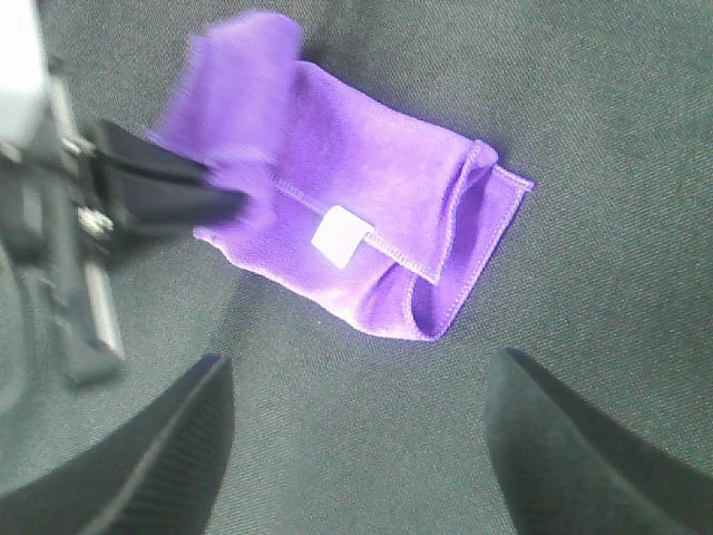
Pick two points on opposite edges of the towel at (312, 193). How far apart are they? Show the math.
Real size ≈ 11.4 cm
Edge pixels: (262, 273), (373, 99)
Apparent size = sqrt((373 - 262)^2 + (273 - 99)^2) = 206 px
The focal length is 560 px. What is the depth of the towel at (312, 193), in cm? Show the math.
Depth = focal length * real size / apparent size = 560 * 11.4 / 206 = 31.0 cm
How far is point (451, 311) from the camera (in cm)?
29.5
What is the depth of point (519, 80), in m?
0.30
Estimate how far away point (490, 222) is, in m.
0.29
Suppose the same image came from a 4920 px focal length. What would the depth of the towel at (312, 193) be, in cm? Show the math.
Depth = focal length * real size / apparent size = 4920 * 11.4 / 206 = 272.3 cm
